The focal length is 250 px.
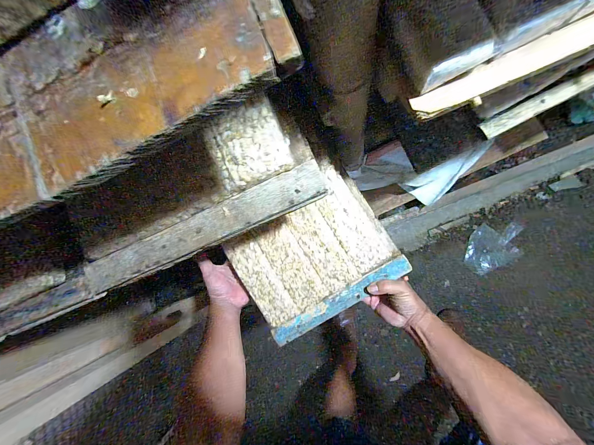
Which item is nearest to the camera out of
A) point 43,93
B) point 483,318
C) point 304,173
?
point 43,93

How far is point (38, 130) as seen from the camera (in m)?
0.128

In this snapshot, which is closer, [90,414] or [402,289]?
[402,289]

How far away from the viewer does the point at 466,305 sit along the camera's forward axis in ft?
3.264

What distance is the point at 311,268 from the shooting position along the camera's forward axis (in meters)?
0.448

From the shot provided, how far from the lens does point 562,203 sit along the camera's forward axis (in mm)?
1024

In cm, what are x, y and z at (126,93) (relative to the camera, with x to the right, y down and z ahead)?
(-8.0, -6.1, 11.8)

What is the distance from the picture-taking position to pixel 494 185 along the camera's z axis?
1078 millimetres

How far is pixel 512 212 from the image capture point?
1045 mm

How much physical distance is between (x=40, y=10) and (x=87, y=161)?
0.257 feet

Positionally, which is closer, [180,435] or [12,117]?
[12,117]

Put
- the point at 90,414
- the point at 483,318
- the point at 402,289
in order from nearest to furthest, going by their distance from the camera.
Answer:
1. the point at 402,289
2. the point at 90,414
3. the point at 483,318

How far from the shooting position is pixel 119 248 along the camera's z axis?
28.9cm

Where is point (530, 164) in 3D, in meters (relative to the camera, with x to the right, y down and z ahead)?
(0.943, -0.236, 1.012)

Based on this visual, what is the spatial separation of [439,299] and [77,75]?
1.206m

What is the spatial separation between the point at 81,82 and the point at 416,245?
3.818 feet

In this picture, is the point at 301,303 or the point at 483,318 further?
the point at 483,318

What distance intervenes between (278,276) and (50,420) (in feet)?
1.505

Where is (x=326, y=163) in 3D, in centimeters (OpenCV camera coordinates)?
(5.2, -10.4, 44.3)

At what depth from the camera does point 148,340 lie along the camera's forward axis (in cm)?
68.6

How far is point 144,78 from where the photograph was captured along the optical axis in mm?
117

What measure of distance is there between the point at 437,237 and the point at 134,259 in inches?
43.72
